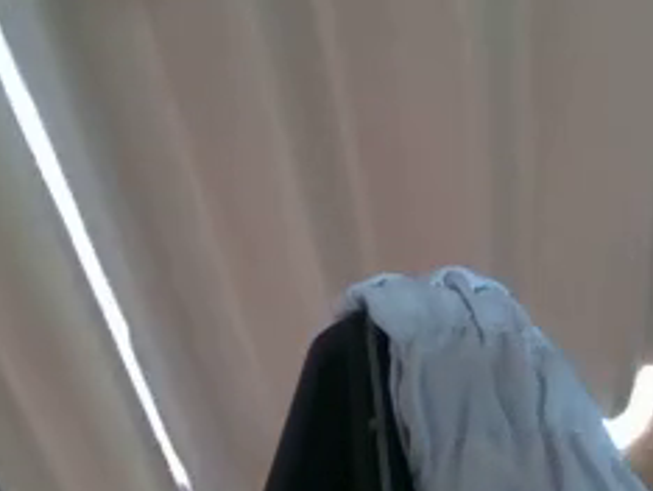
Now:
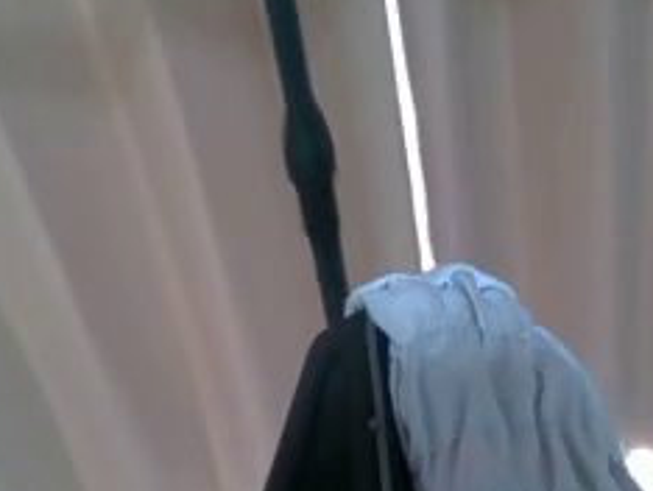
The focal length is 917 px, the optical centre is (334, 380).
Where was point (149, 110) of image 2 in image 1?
out of view
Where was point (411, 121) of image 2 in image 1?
[49, 149]
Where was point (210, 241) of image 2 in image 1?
out of view
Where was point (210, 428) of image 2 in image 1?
out of view
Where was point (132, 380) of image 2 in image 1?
out of view
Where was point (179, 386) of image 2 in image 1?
out of view
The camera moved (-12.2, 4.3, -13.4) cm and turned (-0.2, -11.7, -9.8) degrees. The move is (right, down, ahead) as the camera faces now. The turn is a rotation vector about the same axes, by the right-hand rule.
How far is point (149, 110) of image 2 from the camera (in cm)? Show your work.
In image 1: out of view, so can't triangulate
Estimated depth: about 91.4 cm
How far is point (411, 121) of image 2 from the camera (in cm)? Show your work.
In image 1: (49, 149)
Lens distortion: small
Corrected for the turn = (49, 149) rotated by (0.2, 11.7, 9.8) degrees = (285, 126)
Disparity in x = 285 - 411 = -126 px
Pixels from centre = 285 - 334 = -49 px
Depth = (focal length * move right - pixels from centre * move ahead) / disparity = (917 * (-12.2) - (-49) * (-13.4)) / (-126) = (-11187.4 - 656.6) / (-126) = -11844 / (-126) = 94.0 cm
